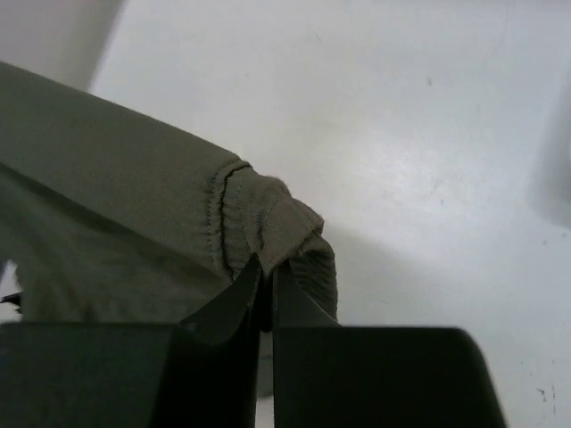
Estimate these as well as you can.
Find the depth of the spot at pixel (551, 61). Answer in centimeters.
46.3
Find the distance between the spot at pixel (504, 393) and the spot at pixel (554, 115). Answer in centimeters.
35.9
Is distance camera to the spot at pixel (554, 115) smaller than 19 cm? Return a boolean.
false
The spot at pixel (321, 47): less than 30 cm from camera? Return a boolean.
false
How far back from the lens is the spot at pixel (473, 141)? Answer in centimeters.
48.1
Depth estimate for the spot at pixel (79, 167), please. Answer in centimeters.
19.0
For this image, determine the depth of the spot at pixel (465, 201). Answer in centimeters.
47.2
